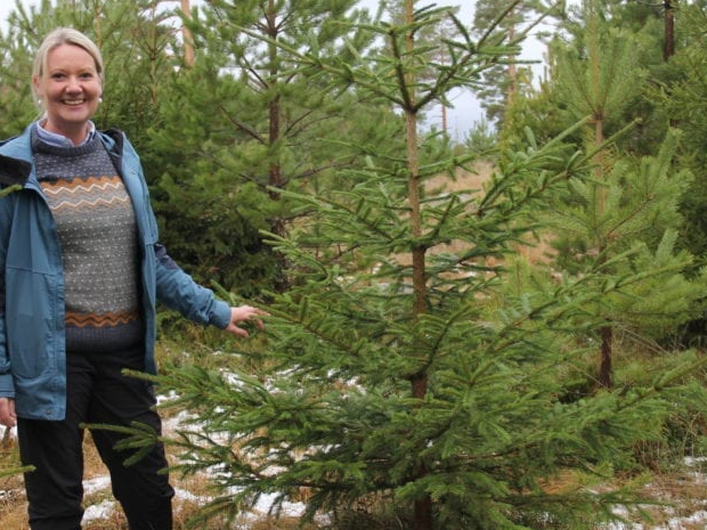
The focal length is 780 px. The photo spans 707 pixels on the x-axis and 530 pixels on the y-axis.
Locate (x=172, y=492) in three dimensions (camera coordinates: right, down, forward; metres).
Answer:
(-0.81, 1.02, 3.47)

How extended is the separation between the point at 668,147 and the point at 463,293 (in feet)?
9.45

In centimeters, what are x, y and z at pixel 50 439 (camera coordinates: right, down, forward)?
(-119, 69, 301)

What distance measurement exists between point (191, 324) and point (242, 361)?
239 cm

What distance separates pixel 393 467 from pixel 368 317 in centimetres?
58

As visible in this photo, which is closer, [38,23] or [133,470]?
[133,470]

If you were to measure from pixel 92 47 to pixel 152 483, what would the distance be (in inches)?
73.1

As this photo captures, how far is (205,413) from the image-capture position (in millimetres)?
2962

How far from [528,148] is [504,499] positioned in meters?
1.38

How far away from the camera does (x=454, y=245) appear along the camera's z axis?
1293 centimetres

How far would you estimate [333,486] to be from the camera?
10.4 feet

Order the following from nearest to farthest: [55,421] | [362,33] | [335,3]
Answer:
[55,421], [362,33], [335,3]

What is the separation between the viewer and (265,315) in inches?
121

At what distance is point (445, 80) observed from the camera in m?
2.86

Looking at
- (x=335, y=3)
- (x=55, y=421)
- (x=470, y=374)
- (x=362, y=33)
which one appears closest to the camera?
(x=470, y=374)

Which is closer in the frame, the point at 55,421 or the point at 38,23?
the point at 55,421

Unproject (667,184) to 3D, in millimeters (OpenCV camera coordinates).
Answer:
(1994, -521, 5113)

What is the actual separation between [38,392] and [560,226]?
356cm

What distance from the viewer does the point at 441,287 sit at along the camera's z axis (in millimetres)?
3799

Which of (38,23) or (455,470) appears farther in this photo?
(38,23)

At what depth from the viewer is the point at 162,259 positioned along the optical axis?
3.40 metres

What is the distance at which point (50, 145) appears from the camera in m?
2.99

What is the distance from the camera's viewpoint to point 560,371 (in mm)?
5114
